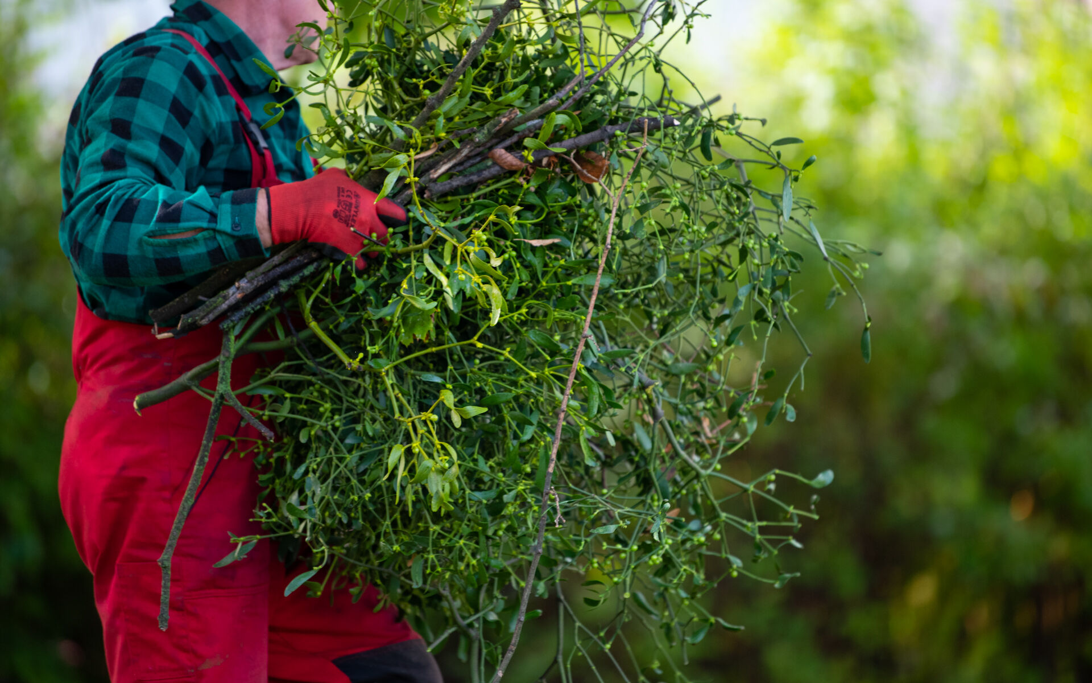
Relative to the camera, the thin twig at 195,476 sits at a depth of 1.6 m.
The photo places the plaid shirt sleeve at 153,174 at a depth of 1.7 m.
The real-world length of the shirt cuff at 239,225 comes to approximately 0.1 m.
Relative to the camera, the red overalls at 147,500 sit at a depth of 1.7 m.
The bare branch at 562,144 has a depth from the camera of 1.7 m.
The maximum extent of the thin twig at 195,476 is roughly 0.4 m.
